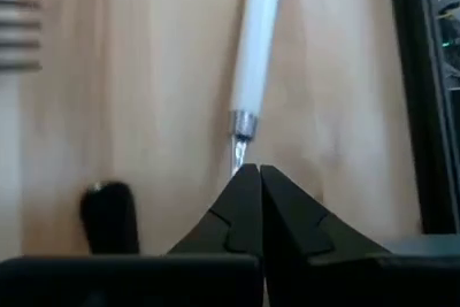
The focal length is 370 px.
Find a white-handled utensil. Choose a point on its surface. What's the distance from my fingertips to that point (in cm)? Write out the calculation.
Where the fingertips would meet: pixel (259, 181), depth ≈ 10.9 cm
White-handled utensil: pixel (254, 47), depth ≈ 15.4 cm
Forward = object depth − fingertip depth = 15.4 − 10.9 = 4.5 cm
Right of the fingertips ≈ 0.3 cm
Down from the fingertips ≈ -4.8 cm
Straight-line distance = √(forward² + right² + down²) = √(4.5² + 0.3² + (-4.8)²) = 6.6 cm
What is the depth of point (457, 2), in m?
2.357
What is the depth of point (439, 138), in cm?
23.3
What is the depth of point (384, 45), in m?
0.234
